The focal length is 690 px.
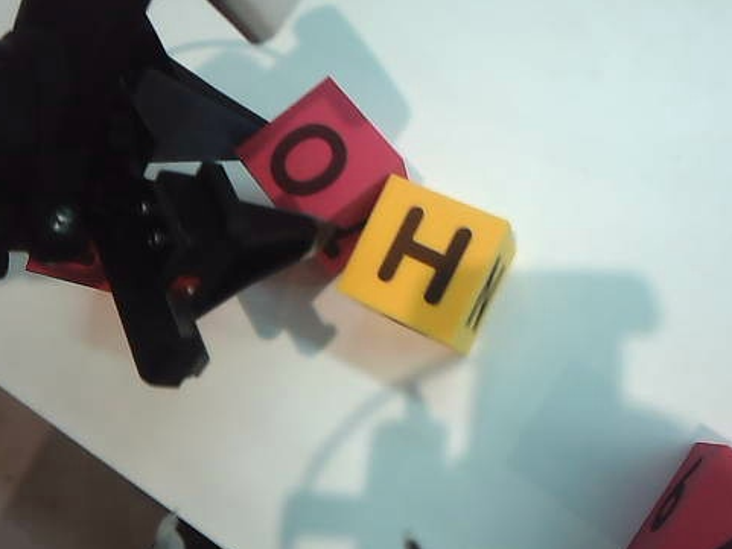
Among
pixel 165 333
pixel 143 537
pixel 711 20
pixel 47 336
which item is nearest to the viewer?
pixel 165 333

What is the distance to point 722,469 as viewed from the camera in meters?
0.22

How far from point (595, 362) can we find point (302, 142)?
148mm

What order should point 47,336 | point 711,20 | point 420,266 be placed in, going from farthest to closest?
point 47,336, point 711,20, point 420,266

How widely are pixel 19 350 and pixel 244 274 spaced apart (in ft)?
0.61

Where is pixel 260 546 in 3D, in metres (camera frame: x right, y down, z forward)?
(-0.046, 0.120, 0.303)

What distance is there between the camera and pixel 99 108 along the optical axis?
198 mm

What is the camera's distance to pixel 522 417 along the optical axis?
286 mm

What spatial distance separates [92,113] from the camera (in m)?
0.20

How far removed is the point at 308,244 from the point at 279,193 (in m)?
0.03

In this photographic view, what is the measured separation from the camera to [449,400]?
0.29 m

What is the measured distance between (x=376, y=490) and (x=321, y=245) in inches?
4.27

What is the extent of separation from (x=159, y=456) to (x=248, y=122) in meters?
0.16

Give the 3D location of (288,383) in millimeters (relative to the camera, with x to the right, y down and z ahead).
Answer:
(-35, 50, 314)

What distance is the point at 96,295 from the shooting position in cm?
34.9

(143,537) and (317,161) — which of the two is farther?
(143,537)

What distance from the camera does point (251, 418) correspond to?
315mm

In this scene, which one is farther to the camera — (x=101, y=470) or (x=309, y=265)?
(x=101, y=470)

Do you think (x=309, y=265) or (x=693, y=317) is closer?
(x=693, y=317)

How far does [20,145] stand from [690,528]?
0.751 feet

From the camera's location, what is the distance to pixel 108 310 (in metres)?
0.35

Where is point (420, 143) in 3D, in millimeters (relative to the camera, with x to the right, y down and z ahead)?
(25, -60, 321)

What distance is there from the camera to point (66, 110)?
0.19 m
